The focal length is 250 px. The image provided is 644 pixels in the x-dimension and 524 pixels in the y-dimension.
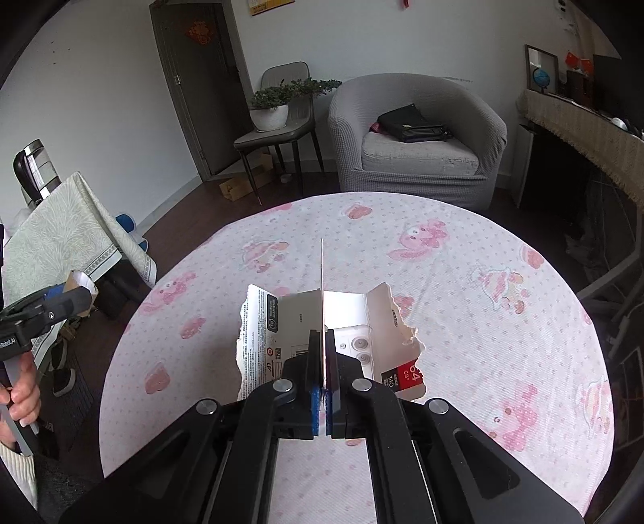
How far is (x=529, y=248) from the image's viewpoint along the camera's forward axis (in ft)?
0.671

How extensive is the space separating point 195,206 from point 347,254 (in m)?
1.915

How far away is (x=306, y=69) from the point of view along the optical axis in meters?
1.130

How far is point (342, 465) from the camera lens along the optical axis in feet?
0.376

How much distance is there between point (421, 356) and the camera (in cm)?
15.7

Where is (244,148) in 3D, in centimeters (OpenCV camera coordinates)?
(-43.3, -69.4, 122.4)

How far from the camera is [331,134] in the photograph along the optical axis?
825 mm

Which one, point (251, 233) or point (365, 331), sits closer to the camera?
point (365, 331)

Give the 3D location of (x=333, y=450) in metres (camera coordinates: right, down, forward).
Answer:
(0.007, 0.109, 0.123)

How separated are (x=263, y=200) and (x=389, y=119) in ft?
3.061

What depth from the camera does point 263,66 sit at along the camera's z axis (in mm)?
1205

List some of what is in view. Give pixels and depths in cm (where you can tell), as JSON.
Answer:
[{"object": "torn card packaging", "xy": [330, 323]}, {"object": "table", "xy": [503, 258], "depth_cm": 20.4}]

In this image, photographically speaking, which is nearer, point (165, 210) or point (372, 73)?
point (372, 73)

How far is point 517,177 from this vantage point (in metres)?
1.028

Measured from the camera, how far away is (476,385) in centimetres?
13.1

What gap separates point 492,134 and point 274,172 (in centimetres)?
148.3

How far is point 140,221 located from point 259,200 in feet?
3.737

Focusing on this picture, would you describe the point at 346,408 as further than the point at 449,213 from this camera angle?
No
